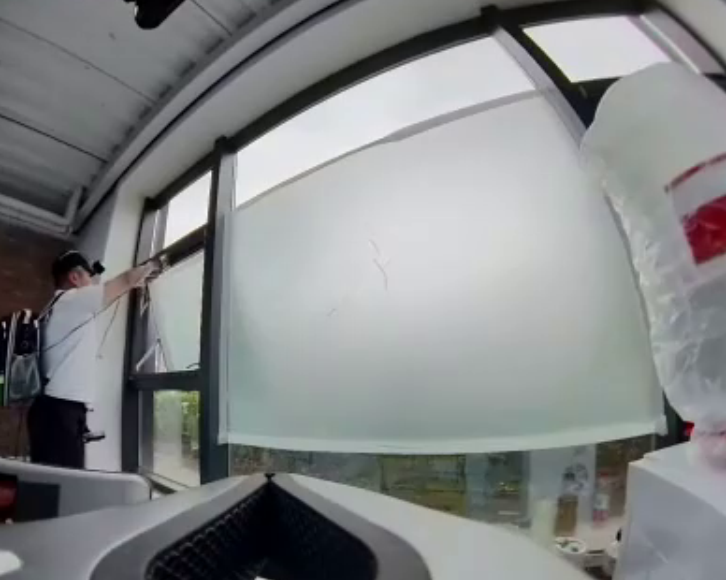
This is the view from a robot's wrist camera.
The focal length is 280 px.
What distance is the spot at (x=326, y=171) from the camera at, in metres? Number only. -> 1.248
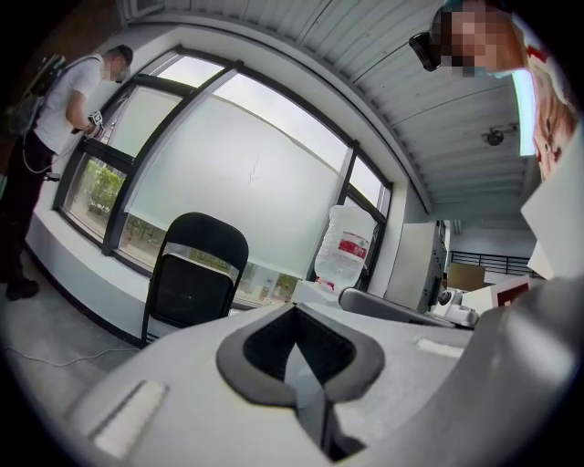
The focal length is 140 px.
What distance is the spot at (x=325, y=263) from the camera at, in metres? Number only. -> 0.657
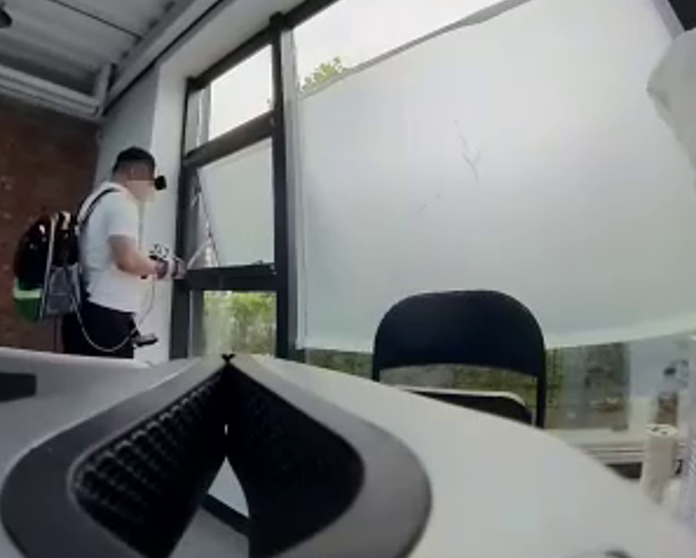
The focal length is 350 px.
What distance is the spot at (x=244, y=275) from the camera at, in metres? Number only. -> 1.771
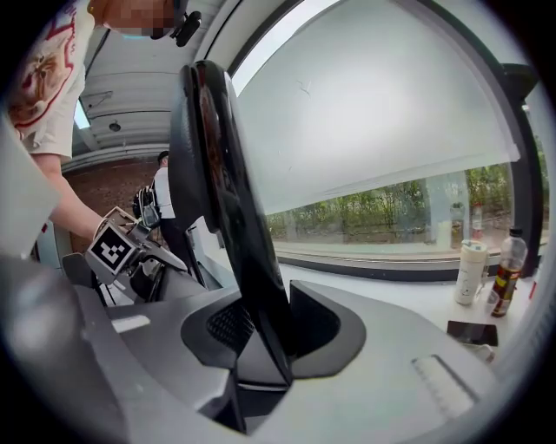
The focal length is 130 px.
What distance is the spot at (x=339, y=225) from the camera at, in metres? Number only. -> 0.656
